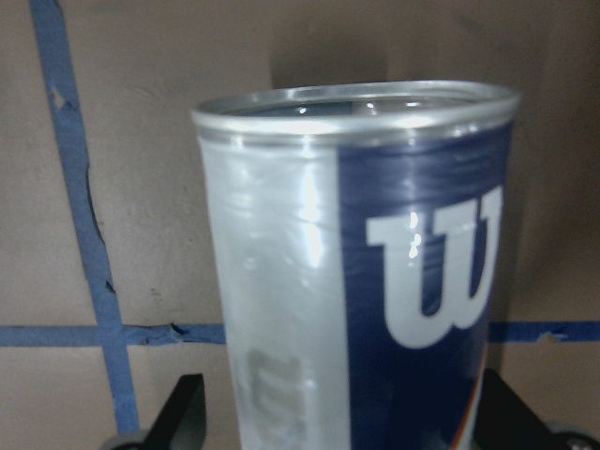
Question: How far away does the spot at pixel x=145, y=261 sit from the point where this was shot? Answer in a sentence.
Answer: From where the picture was taken, the spot at pixel x=145, y=261 is about 16cm away.

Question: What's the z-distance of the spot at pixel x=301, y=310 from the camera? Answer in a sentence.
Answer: Seen from the camera, the spot at pixel x=301, y=310 lies at a depth of 13cm.

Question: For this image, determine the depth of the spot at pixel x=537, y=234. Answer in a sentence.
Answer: In camera coordinates, the spot at pixel x=537, y=234 has a depth of 16cm.

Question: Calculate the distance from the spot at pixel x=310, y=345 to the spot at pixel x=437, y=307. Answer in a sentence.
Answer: The direct distance between the spot at pixel x=310, y=345 and the spot at pixel x=437, y=307 works out to 4cm.

